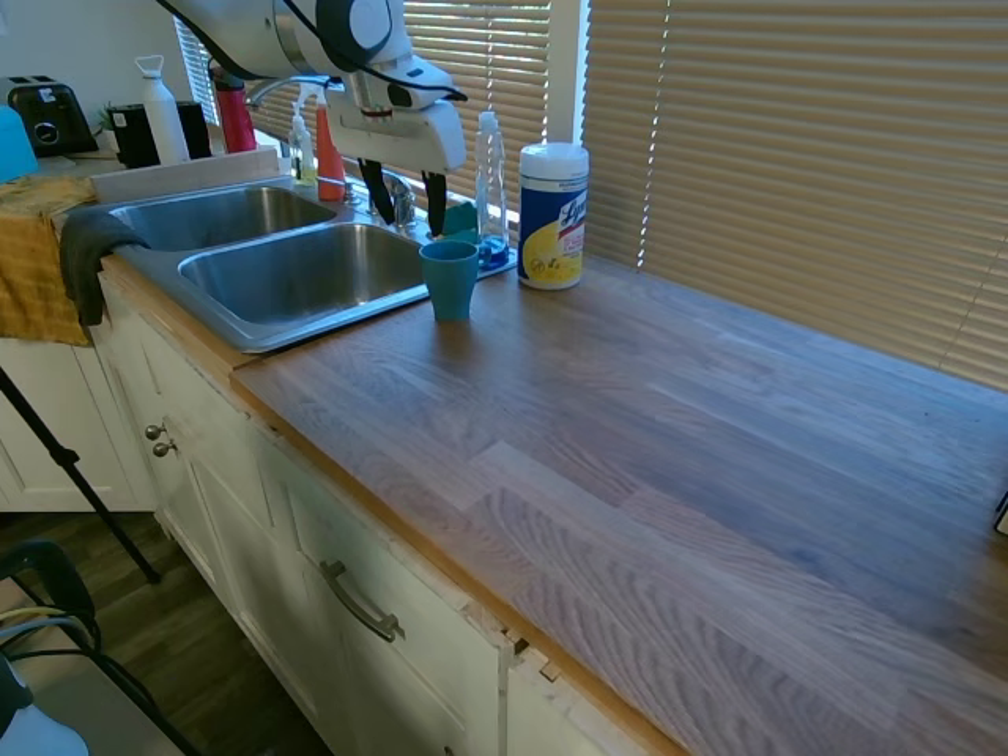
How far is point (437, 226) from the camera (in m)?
0.804
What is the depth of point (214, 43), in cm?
60.1
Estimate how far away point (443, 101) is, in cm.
69.5
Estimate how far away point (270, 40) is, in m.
0.582
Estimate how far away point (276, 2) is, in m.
0.562
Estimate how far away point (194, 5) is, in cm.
55.8
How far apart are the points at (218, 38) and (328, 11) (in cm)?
12.4
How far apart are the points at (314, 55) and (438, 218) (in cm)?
25.6
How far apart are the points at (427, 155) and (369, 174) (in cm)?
12.6
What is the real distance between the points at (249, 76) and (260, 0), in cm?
9.2
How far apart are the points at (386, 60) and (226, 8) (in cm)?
16.0
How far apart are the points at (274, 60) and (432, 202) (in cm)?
23.7
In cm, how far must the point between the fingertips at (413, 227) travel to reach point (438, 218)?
5.8
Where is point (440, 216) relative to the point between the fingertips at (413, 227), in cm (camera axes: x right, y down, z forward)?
4.1, -0.4, -4.2
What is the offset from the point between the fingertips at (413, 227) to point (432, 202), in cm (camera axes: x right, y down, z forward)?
3.3, -1.5, -6.6
